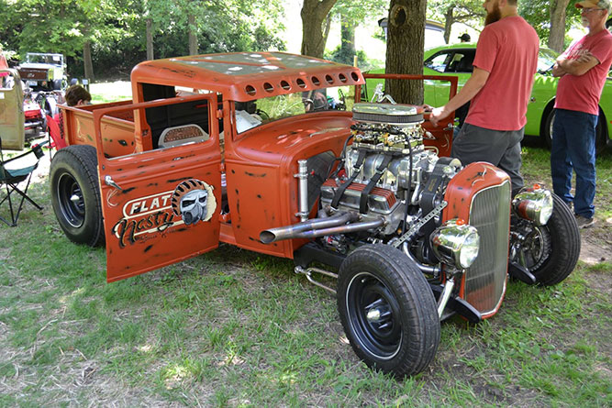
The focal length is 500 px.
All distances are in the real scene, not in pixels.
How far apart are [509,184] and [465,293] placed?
0.73 meters

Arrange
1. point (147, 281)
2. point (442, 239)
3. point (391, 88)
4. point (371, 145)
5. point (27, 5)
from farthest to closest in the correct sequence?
point (27, 5), point (391, 88), point (147, 281), point (371, 145), point (442, 239)

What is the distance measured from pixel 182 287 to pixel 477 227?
2301 mm

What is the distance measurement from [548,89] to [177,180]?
6212 millimetres

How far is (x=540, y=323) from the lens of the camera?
3.34 metres

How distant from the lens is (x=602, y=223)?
507 centimetres

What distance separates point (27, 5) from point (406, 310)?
21536mm

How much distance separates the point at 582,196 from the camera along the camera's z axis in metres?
4.84

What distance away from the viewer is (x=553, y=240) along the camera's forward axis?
11.7 ft

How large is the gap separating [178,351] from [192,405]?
0.52m

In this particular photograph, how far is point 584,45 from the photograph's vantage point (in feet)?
15.4

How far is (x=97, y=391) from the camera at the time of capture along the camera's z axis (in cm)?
285

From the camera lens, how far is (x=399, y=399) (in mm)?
2648

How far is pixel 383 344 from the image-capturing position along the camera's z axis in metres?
2.93

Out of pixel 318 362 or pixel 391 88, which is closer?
pixel 318 362

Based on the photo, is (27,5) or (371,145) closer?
(371,145)

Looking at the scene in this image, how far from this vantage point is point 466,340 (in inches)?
126

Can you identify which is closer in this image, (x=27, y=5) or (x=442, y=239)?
(x=442, y=239)

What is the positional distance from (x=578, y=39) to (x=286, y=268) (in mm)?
3604

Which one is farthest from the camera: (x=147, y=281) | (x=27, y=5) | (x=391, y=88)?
(x=27, y=5)

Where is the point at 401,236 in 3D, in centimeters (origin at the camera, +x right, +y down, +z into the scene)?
(62, 21, 326)

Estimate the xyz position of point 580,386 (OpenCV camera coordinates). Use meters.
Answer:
(1.52, 1.01, 2.75)

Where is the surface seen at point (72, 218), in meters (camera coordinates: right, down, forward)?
(-2.18, 0.14, 4.64)
